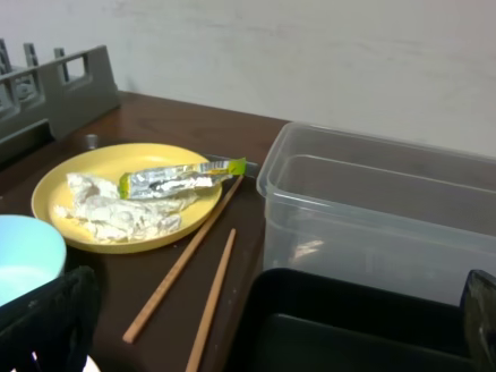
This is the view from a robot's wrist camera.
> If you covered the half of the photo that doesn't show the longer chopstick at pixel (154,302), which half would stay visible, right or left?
left
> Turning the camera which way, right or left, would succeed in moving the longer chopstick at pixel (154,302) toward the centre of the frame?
left
